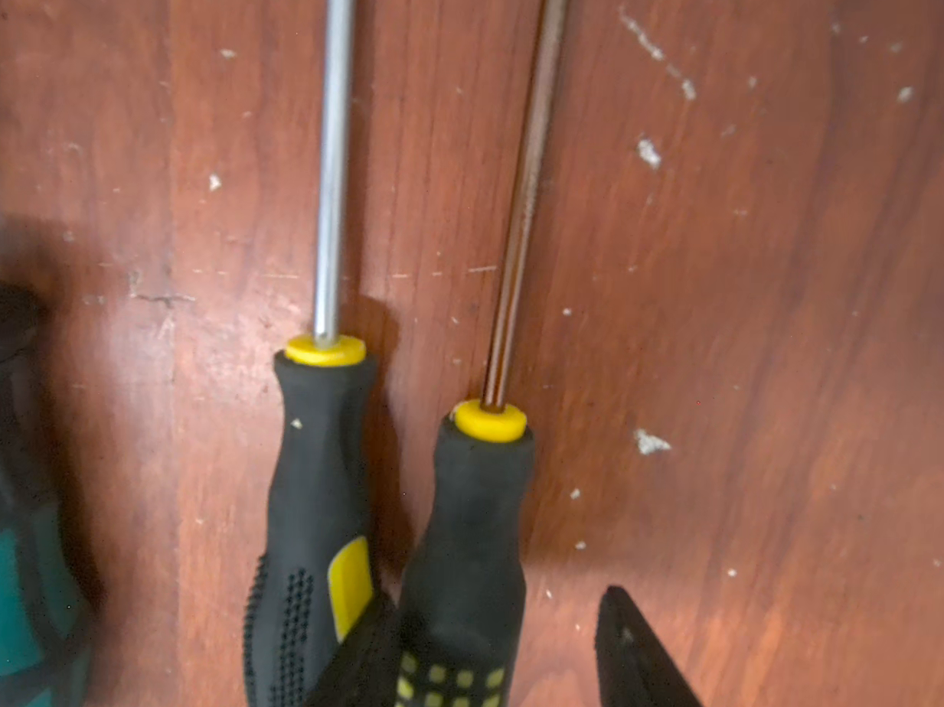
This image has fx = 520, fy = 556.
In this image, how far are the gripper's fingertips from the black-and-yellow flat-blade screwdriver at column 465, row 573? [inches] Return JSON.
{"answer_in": 0.5}
